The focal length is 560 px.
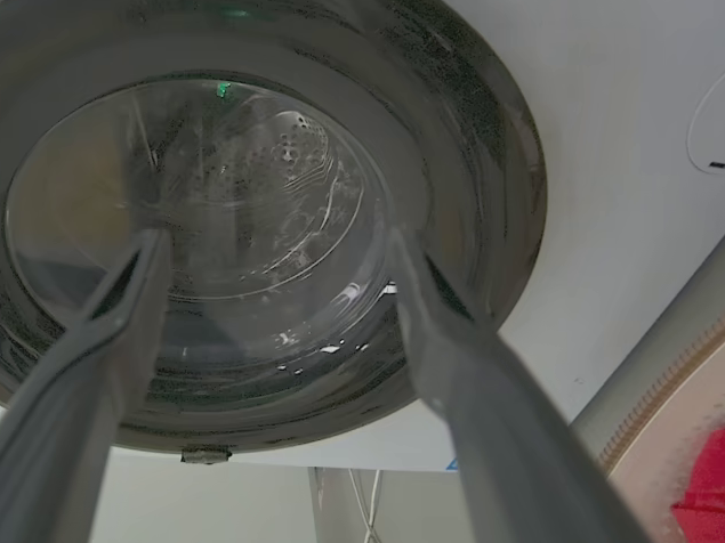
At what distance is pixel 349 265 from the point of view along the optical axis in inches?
19.69

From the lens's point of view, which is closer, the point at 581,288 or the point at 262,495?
the point at 581,288

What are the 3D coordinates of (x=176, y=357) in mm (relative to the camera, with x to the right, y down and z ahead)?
(-180, 83, 537)

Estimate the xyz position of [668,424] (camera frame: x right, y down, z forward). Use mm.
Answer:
(228, 114, 478)

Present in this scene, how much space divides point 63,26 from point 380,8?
0.575 ft

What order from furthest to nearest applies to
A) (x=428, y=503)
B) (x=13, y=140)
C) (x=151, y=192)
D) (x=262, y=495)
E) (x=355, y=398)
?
1. (x=262, y=495)
2. (x=428, y=503)
3. (x=355, y=398)
4. (x=151, y=192)
5. (x=13, y=140)

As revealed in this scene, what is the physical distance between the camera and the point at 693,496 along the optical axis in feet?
1.644

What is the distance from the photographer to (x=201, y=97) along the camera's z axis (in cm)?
37.9

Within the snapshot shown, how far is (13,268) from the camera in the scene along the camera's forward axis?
410 mm

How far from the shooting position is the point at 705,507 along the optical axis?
0.485m

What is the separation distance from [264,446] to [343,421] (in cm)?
8.2

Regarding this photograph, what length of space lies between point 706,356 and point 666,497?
159 mm

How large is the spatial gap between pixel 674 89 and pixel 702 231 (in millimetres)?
163

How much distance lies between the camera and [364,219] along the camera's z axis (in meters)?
0.466

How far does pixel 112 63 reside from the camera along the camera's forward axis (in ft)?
0.994

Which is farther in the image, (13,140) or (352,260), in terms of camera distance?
(352,260)

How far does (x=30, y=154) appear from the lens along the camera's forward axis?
34.1cm

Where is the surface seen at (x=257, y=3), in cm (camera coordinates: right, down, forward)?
(-5.7, -14.6, 29.2)

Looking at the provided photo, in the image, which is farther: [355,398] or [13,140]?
[355,398]

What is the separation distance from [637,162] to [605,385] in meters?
0.309

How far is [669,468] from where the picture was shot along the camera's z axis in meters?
0.504

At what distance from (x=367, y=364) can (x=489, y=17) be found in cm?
30.5

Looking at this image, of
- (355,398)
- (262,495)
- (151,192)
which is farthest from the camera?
(262,495)
